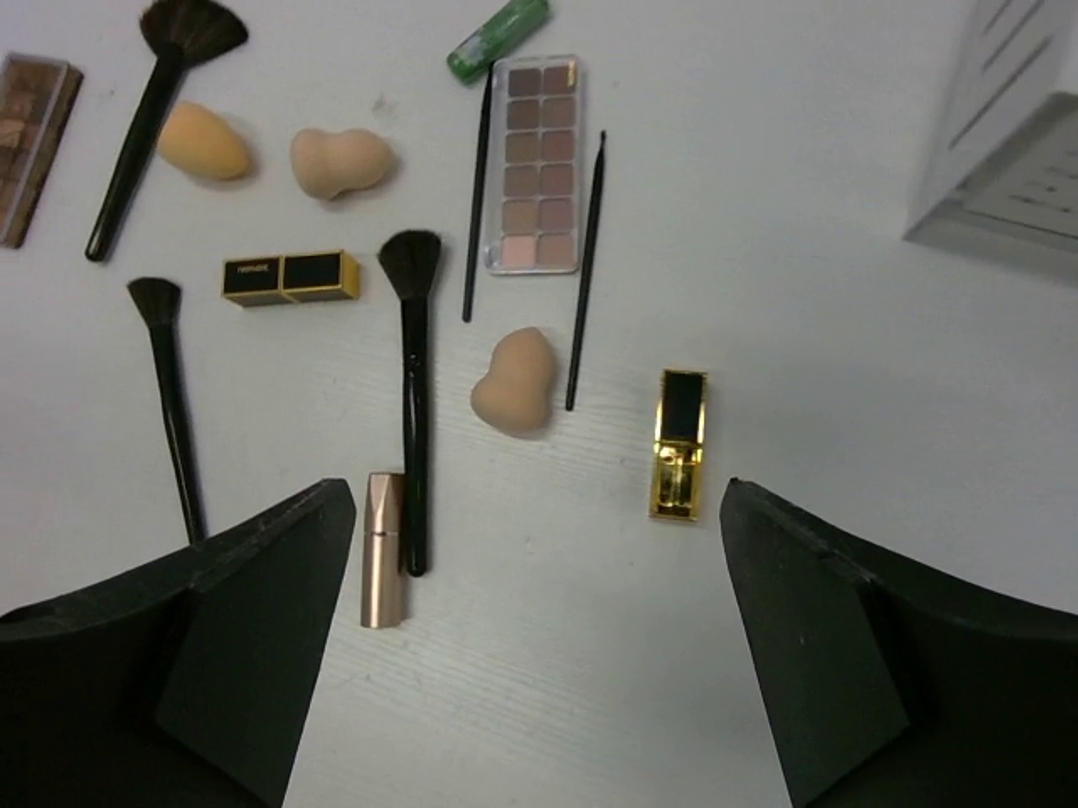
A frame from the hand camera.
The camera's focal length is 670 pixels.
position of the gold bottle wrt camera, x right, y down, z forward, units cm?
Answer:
[7.0, 2.0, 32.4]
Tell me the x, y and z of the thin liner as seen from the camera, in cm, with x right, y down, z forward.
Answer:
[2.9, -7.1, 36.6]
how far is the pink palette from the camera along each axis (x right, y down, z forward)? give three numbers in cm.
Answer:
[0.2, -13.6, 38.0]
